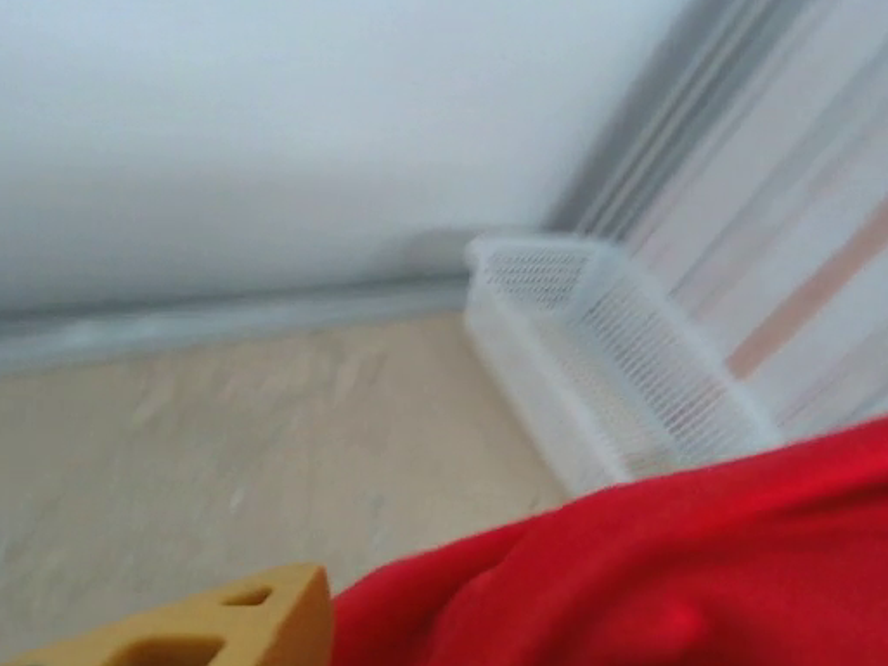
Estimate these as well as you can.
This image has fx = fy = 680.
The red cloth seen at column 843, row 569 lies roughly 4.7 cm from the fingertips.
